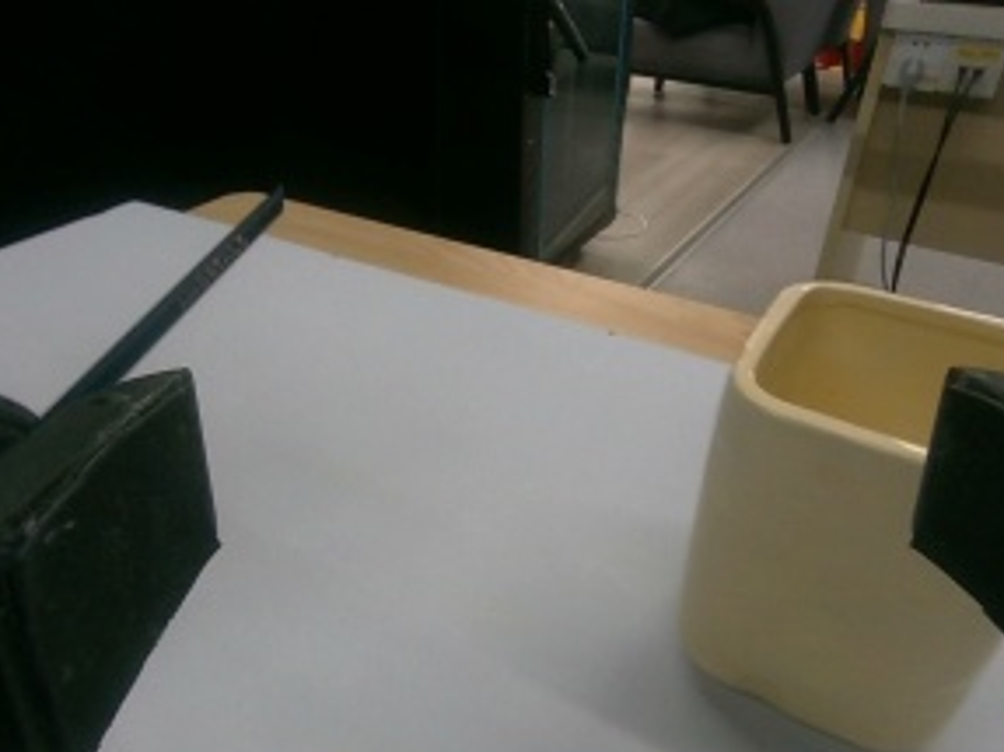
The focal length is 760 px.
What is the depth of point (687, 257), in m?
2.121
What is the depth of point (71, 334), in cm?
42.6
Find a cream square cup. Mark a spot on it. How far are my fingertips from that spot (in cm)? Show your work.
Where the fingertips would meet: pixel (569, 477), depth ≈ 11.2 cm
Cream square cup: pixel (827, 620), depth ≈ 20.0 cm
Forward = object depth - fingertip depth = 20.0 - 11.2 = 8.8 cm
Right of the fingertips ≈ 7.5 cm
Down from the fingertips ≈ 4.4 cm
Straight-line distance = sqrt(forward^2 + right^2 + down^2) = sqrt(8.8^2 + 7.5^2 + 4.4^2) = 12.4 cm
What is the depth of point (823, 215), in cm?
238.1
